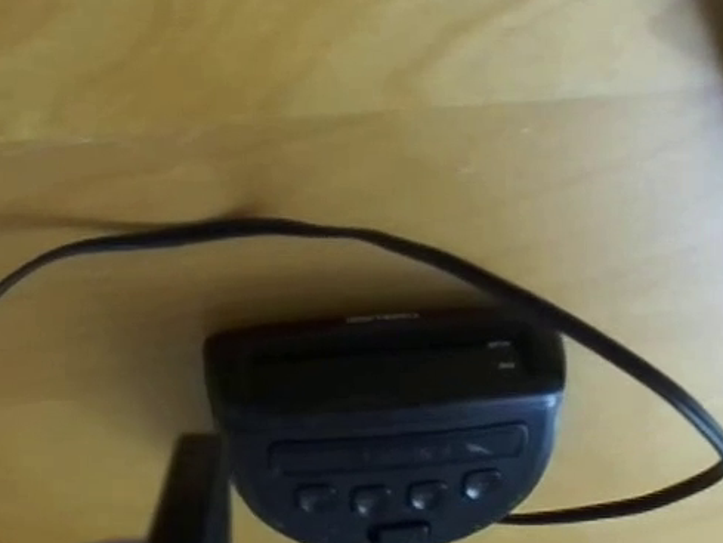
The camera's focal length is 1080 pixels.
estimated 3D distance, pixel column 234, row 86 to the black adapter at column 389, row 420 (inches): 3.7
the black adapter at column 389, row 420 camera distance (inches): 11.1
distance between pixel column 346, row 320 and pixel column 677, row 31 (inches): 4.5
pixel column 503, row 24 / pixel column 308, row 308 distance (inches): 3.6
pixel column 234, row 86 depth (from camera) (inches): 11.0
pixel column 503, row 24 range from camera (inches): 11.2
